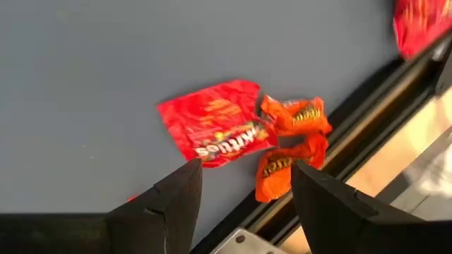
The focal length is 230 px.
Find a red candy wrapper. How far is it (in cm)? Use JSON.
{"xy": [219, 131], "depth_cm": 17.3}
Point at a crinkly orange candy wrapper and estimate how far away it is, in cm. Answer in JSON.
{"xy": [277, 161], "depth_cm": 19.8}
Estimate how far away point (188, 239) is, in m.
0.08
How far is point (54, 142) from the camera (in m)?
0.15
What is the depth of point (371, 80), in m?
0.22
